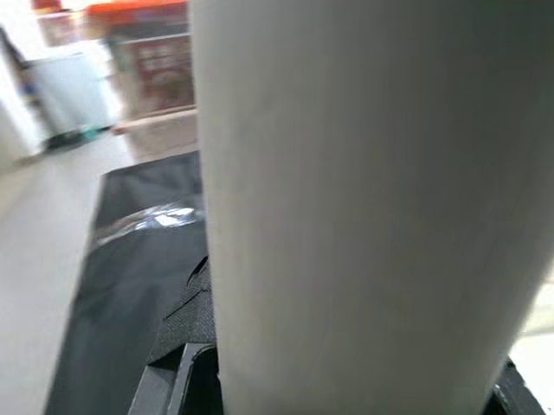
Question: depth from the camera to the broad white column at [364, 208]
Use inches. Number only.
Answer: 1.6

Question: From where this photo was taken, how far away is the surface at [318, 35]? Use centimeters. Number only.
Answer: 3.4

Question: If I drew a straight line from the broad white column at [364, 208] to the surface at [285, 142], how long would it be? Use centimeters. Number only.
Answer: 1.2

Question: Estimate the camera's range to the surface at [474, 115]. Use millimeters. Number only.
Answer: 35

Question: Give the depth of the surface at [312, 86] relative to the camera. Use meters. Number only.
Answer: 0.036

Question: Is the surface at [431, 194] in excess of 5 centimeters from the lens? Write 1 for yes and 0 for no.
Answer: 0

